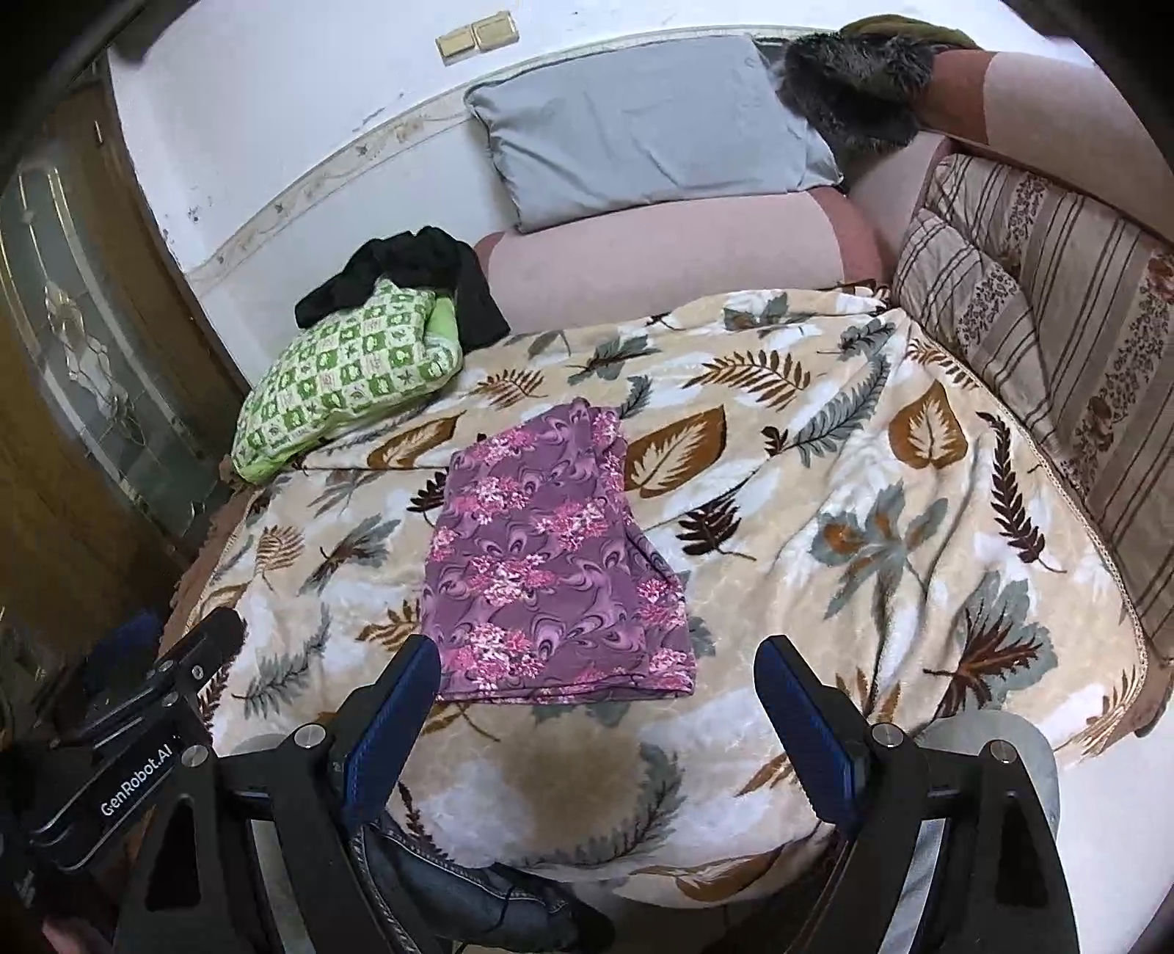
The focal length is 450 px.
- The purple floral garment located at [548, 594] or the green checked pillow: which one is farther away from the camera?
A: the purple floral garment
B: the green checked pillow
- B
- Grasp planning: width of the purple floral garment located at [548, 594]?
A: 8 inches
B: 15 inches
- A
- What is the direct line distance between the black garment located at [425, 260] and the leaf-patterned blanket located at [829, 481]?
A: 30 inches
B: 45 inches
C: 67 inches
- A
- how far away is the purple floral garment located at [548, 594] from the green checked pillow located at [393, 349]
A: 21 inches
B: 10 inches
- A
